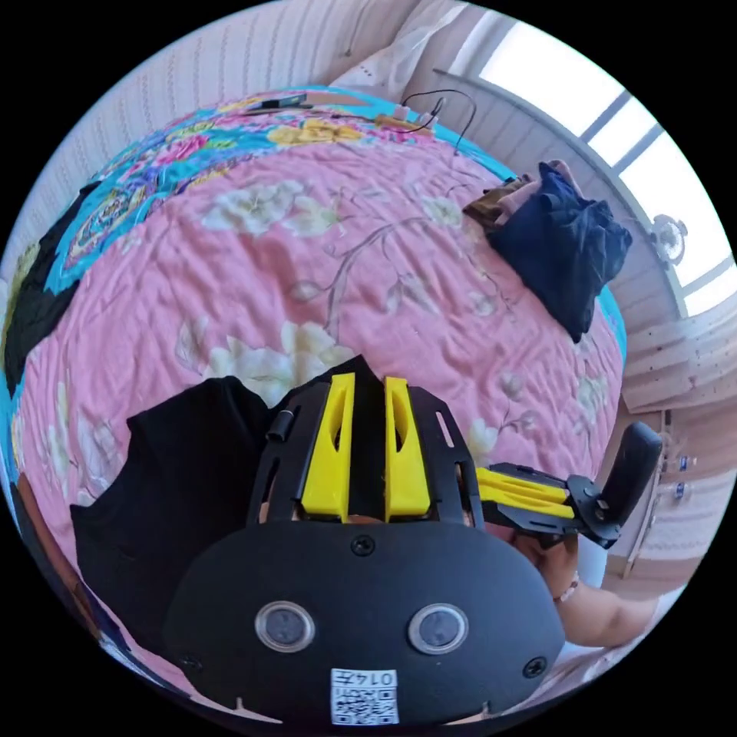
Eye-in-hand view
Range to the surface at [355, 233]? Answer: 7.6 inches
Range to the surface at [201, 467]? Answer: 4.8 inches
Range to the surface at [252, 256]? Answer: 6.5 inches
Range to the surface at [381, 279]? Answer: 7.6 inches
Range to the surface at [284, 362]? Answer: 6.3 inches
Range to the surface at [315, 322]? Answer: 6.8 inches
